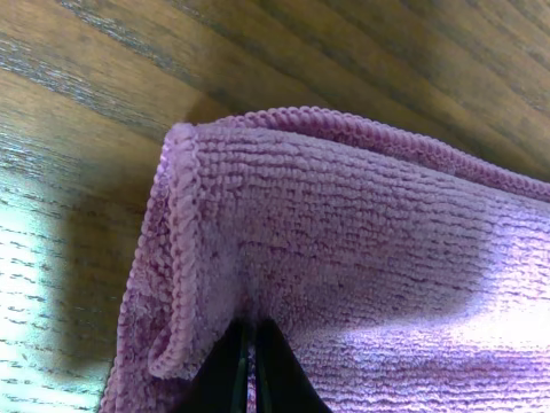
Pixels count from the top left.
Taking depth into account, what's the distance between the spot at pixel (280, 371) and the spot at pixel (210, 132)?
About 0.048 m, straight-line.
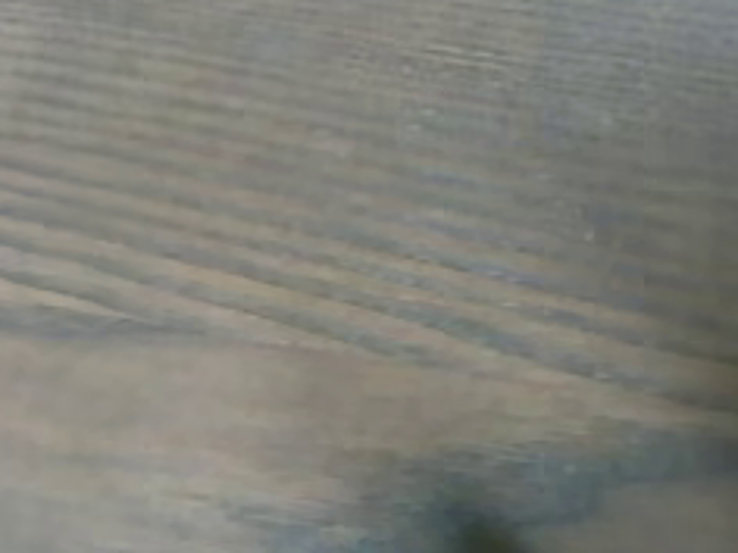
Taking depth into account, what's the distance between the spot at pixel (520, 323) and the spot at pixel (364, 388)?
About 0.035 m, straight-line.
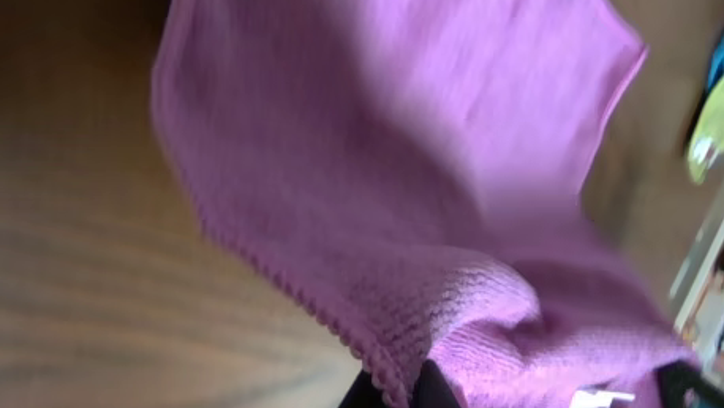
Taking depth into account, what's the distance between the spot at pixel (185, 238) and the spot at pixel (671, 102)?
About 0.478 m, straight-line.
